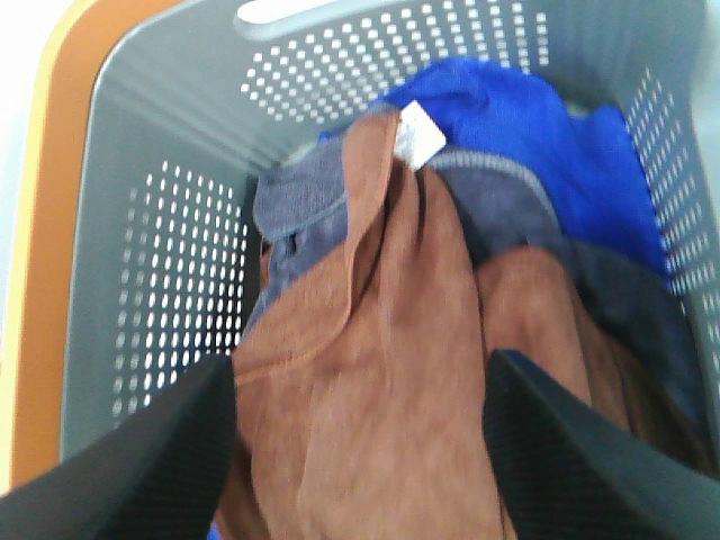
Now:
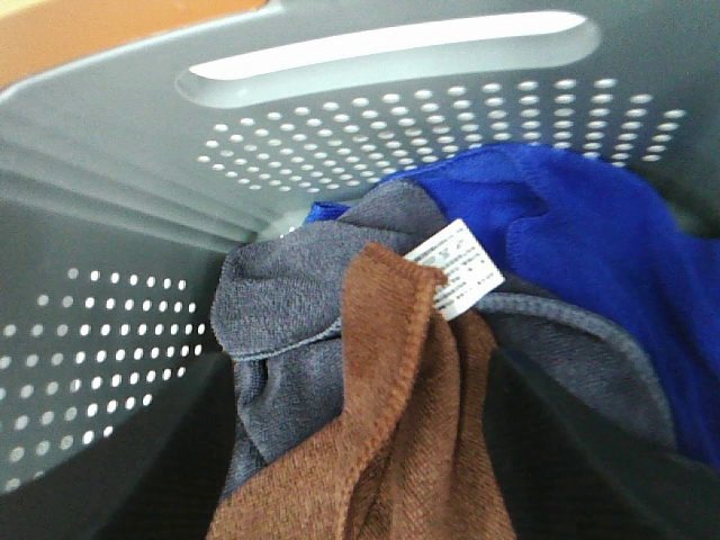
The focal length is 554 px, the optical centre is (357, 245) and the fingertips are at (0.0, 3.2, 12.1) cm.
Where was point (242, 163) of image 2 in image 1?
[270, 92]
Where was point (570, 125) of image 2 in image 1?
[484, 37]
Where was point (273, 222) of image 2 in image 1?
[291, 154]
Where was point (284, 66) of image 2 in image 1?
[297, 11]
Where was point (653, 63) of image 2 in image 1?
out of view
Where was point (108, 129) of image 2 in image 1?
[188, 59]
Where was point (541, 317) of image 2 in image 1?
[473, 167]
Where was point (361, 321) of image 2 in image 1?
[356, 163]
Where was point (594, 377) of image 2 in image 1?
[506, 199]
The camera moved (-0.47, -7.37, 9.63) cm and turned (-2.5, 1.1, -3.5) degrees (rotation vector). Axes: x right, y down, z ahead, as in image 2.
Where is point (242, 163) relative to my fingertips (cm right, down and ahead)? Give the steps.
Match in image 1: (270, 92)
Lens distortion: small
Without the rotation = (270, 92) rotated by (2.5, -1.1, 3.5) degrees = (268, 60)
Shift in y = 60 − 163 = -103 px
Pixels from centre = 60 − 245 = -185 px
Depth = (focal length × move down − pixels from centre × move ahead) / shift = (554 × (-7.37) − (-185) × 9.63) / (-103) = (-4082.98 − (-1781.55)) / (-103) = -2301.43 / (-103) = 22.3 cm
Right of the camera = (x − centre x) × depth / focal length = (242 − 357) × 22.3 / 554 = -4.6 cm
Down from the camera = (y − centre y) × depth / focal length = (163 − 245) × 22.3 / 554 = -3.3 cm
From the fingertips = (right, down, depth) − fingertips = (-4.6, -3.3, 22.3) − (0.0, 3.2, 12.1) = (-4.6, -6.5, 10.2) cm
Is that point where the fingertips would close? no
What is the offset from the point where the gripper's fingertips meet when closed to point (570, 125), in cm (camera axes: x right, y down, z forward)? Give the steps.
Match in image 1: (484, 37)
Lens distortion: small
Without the rotation = (484, 37) rotated by (2.5, -1.1, 3.5) degrees = (488, 18)
Shift in y = 18 − 125 = -107 px
Pixels from centre = 18 − 245 = -227 px
Depth = (focal length × move down − pixels from centre × move ahead) / shift = (554 × (-7.37) − (-227) × 9.63) / (-107) = (-4082.98 − (-2186.01)) / (-107) = -1896.97 / (-107) = 17.7 cm
Right of the camera = (x − centre x) × depth / focal length = (570 − 357) × 17.7 / 554 = 6.8 cm
Down from the camera = (y − centre y) × depth / focal length = (125 − 245) × 17.7 / 554 = -3.8 cm
From the fingertips = (right, down, depth) − fingertips = (6.8, -3.8, 17.7) − (0.0, 3.2, 12.1) = (6.8, -7.0, 5.6) cm
Is that point where the fingertips would close? no
